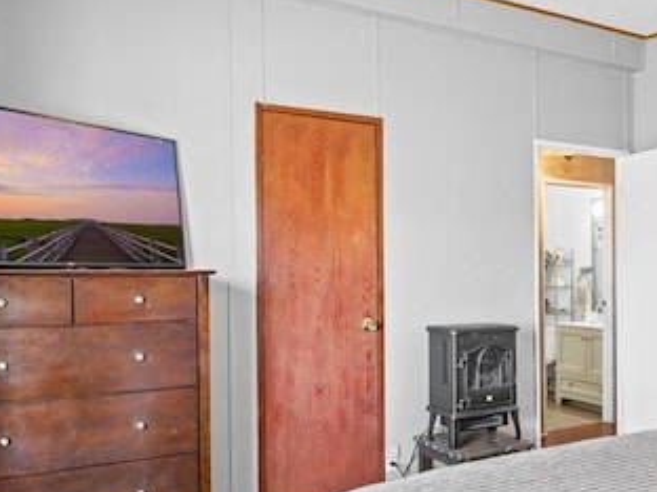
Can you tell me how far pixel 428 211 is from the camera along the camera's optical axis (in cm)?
367

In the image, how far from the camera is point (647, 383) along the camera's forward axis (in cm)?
409

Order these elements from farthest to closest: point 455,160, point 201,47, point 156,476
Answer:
point 455,160, point 201,47, point 156,476

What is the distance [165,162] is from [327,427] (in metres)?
1.44

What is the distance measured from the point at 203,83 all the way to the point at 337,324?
1.27 m

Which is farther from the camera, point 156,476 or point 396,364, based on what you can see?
point 396,364

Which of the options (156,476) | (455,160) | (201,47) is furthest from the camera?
(455,160)

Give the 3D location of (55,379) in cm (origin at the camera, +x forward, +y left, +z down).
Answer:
(233, 87, 43)

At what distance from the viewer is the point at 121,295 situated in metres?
2.43

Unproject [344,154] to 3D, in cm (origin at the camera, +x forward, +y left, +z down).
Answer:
(344, -8, -44)

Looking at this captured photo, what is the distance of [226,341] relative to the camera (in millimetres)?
3125

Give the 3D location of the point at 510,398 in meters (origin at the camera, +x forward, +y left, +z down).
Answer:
(3.51, -0.93, 0.78)

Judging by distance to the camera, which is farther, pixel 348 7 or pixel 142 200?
pixel 348 7

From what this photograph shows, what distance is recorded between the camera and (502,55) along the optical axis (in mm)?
3902

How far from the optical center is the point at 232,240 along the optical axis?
3148 mm

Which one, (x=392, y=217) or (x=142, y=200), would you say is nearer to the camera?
(x=142, y=200)

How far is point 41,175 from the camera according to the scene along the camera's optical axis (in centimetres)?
266

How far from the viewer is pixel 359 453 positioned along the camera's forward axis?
3437 millimetres

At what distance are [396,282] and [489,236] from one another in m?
0.66

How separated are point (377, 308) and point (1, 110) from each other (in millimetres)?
1851

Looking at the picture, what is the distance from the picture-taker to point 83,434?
236 cm

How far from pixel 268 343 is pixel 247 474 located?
58cm

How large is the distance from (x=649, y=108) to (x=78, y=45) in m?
3.31
